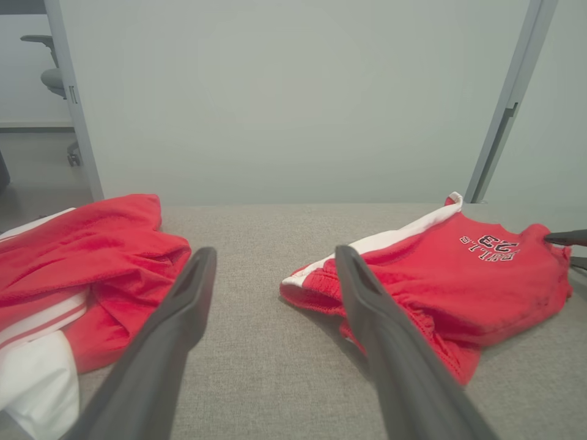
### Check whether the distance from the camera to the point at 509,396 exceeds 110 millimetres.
Yes.

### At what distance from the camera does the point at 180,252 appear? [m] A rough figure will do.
The depth is 0.28 metres.

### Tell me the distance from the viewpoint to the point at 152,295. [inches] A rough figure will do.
Roughly 9 inches from the viewpoint.

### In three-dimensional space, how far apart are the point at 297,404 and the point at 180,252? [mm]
Somewhere around 170 millimetres.

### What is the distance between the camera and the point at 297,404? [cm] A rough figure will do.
18 centimetres or so.

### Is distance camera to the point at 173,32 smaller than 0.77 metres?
Yes.

